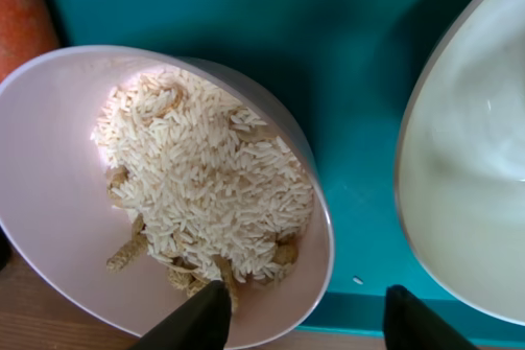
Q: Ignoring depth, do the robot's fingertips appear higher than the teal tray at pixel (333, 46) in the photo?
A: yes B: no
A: B: no
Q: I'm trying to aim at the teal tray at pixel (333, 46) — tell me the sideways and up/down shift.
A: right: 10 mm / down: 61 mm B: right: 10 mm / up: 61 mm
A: B: right: 10 mm / up: 61 mm
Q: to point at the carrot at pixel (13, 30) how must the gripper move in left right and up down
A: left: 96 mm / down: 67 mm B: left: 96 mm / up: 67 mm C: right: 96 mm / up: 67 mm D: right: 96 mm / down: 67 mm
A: B: left: 96 mm / up: 67 mm
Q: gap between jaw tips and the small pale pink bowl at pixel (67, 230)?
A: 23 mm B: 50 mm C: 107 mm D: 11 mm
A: C: 107 mm
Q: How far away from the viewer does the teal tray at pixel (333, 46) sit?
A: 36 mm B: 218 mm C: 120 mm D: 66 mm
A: C: 120 mm
